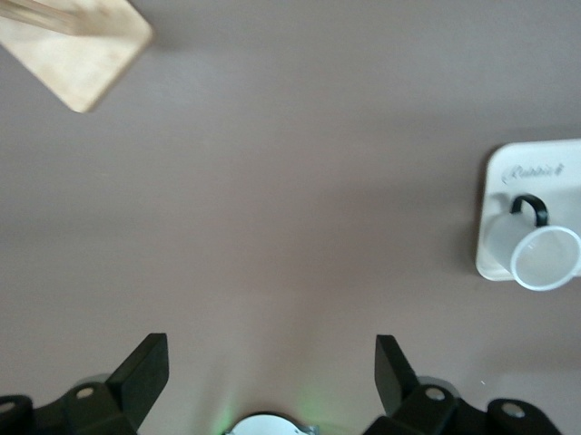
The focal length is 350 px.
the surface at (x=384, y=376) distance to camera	13.5 cm
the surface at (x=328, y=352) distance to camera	63.3 cm
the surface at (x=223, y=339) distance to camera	62.4 cm
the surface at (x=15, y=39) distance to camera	46.0 cm
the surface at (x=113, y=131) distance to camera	50.6 cm
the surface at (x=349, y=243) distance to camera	56.2 cm
